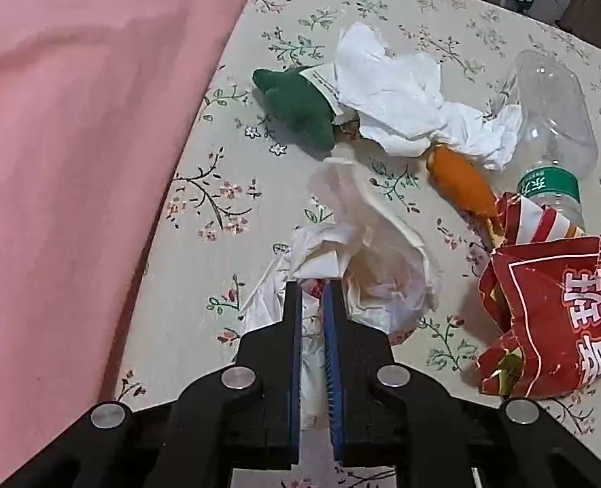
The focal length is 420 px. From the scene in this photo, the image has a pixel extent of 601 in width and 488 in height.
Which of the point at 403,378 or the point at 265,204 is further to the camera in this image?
the point at 265,204

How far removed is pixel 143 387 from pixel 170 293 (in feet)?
0.14

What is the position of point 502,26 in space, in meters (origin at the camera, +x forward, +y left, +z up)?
(0.356, -0.213, 0.221)

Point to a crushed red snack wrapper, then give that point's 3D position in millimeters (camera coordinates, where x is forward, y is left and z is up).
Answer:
(573, 311), at (166, -127, -36)

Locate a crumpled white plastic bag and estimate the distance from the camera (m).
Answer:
[364,250], 0.130 m

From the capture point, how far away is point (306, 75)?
0.706 ft

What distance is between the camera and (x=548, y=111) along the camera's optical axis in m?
0.21

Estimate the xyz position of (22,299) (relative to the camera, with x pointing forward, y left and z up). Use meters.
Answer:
(0.126, 0.099, -0.023)

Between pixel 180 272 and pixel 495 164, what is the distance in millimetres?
177

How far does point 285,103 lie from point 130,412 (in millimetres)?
176

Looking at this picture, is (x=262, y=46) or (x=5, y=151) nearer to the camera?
(x=5, y=151)

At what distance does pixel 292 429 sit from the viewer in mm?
70

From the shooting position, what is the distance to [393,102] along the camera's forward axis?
0.748 ft

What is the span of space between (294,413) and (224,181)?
147 millimetres

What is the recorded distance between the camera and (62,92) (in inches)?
6.29

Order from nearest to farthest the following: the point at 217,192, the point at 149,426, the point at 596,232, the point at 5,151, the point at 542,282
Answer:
the point at 149,426
the point at 5,151
the point at 542,282
the point at 217,192
the point at 596,232

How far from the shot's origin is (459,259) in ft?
0.68

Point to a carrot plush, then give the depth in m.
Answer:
[457, 179], 0.215 m

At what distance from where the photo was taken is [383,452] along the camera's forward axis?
0.222ft

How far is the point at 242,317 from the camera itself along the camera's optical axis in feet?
0.56

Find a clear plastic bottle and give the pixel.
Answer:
(553, 127)
